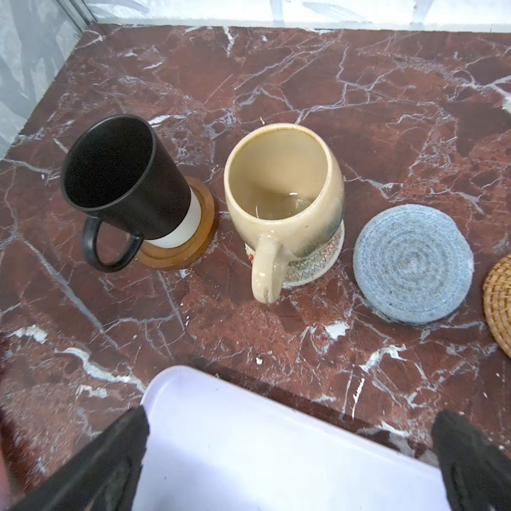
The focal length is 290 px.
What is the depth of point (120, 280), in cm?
33.0
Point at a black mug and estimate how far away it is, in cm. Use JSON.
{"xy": [122, 177], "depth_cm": 29.5}
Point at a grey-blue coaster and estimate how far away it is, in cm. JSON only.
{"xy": [412, 263], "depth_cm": 26.8}
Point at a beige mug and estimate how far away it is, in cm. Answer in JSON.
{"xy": [286, 185], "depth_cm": 29.0}
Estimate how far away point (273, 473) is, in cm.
23.7
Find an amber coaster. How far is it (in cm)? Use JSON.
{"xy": [192, 247], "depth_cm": 31.2}
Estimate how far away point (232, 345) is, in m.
0.281
